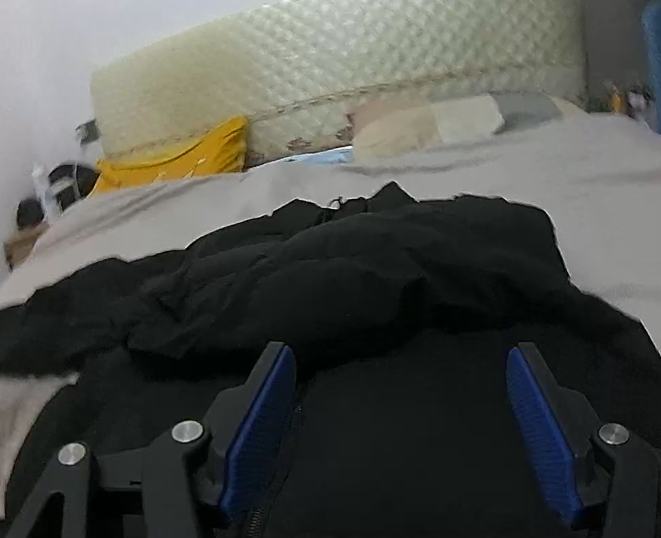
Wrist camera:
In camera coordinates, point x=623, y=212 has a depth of 49.4 centimeters.
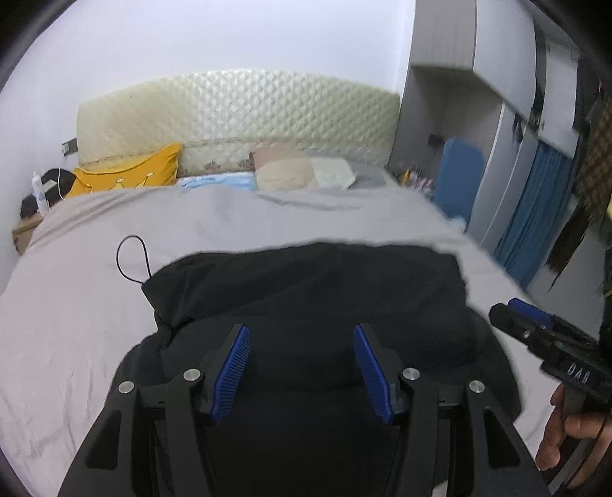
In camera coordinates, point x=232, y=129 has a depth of 92.7 centimeters.
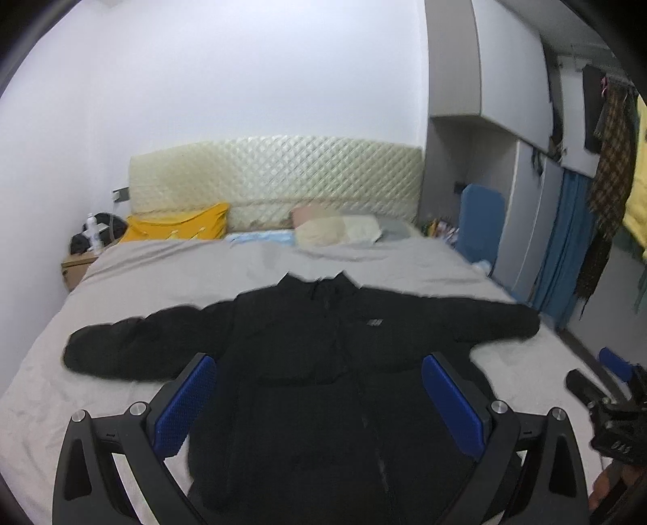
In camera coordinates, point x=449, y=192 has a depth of 145.1 centimeters.
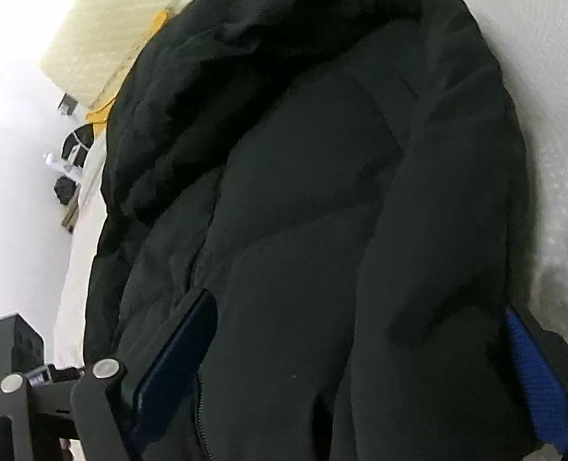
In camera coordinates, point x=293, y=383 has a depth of 18.2 centimeters.
